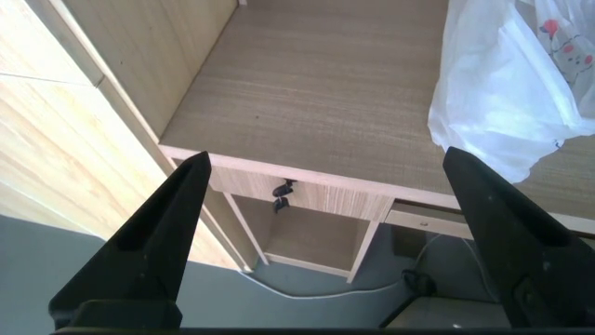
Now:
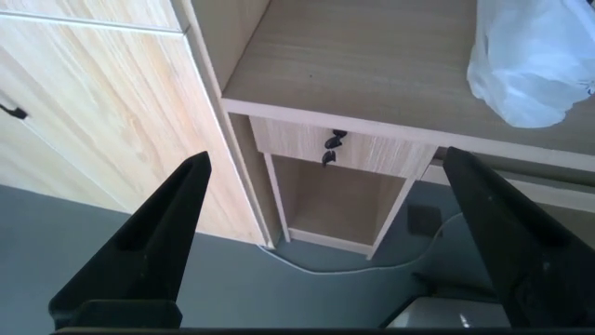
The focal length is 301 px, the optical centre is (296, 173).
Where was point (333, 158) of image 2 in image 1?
[285, 204]
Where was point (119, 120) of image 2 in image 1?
[59, 161]
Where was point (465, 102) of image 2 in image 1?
[425, 149]
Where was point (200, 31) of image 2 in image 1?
[117, 81]
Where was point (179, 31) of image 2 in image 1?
[90, 84]
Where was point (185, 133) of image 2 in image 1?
[130, 175]
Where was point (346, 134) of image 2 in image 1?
[297, 181]
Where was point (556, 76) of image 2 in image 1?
[516, 134]
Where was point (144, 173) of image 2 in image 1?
[102, 207]
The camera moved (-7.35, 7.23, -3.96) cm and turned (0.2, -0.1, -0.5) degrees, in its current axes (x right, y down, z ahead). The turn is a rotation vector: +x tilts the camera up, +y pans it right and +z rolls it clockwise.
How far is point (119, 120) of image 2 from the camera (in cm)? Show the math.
Same point in image 1: (59, 161)
Lens distortion: small
Without the rotation = (59, 161) rotated by (-0.2, 0.1, 0.5) degrees = (60, 160)
Disparity in x = 60 - 119 = -59 px
Pixels from centre = 60 - 296 = -236 px
Depth = (focal length * move right - pixels from centre * move ahead) / disparity = (301 * (-7.35) - (-236) * (-3.96)) / (-59) = (-2212.35 - 934.56) / (-59) = -3146.91 / (-59) = 53.3 cm
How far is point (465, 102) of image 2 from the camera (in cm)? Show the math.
Same point in image 1: (425, 149)
Lens distortion: small
Without the rotation = (425, 149) rotated by (-0.2, 0.1, 0.5) degrees = (426, 151)
Disparity in y = 151 - 102 = 49 px
Pixels from centre = 151 - 173 = -22 px
Depth = (focal length * move down - pixels from centre * move ahead) / disparity = (301 * 7.23 - (-22) * (-3.96)) / 49 = (2176.23 - 87.12) / 49 = 2089.11 / 49 = 42.6 cm
